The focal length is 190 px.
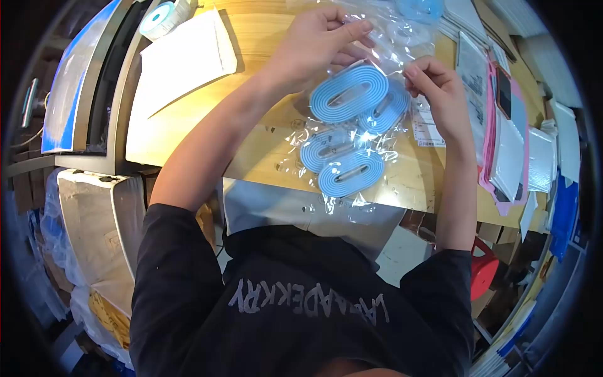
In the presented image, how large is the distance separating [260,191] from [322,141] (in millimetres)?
222

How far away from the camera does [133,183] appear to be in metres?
0.364

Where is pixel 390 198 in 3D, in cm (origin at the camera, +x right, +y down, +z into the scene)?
(15.0, 1.3, 29.7)

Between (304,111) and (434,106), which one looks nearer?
(434,106)

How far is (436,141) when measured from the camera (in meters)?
0.280

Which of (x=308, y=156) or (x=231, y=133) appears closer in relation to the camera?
(x=231, y=133)

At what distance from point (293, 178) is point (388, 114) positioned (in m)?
0.174

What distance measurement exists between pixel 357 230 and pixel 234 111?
1.217 feet

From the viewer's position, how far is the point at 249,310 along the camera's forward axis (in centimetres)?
18.8

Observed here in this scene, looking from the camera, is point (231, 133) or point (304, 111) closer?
point (231, 133)

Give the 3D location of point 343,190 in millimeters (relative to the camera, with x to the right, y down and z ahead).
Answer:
(65, 0, 283)

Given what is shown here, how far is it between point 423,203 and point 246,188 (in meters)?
0.374

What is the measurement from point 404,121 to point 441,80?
115 mm

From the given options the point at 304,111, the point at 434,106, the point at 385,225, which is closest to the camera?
the point at 434,106

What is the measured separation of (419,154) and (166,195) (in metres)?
0.399

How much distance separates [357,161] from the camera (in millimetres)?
269

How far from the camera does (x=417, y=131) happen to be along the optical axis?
10.87 inches

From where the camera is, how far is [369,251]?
1.487 feet

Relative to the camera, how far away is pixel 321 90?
218 millimetres

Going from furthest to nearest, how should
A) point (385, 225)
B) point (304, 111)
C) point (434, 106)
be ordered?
point (385, 225), point (304, 111), point (434, 106)

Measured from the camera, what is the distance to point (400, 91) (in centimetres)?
23.9

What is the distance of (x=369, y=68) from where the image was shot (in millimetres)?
187

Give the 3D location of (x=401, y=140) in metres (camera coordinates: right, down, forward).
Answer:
(0.168, -0.082, 0.280)
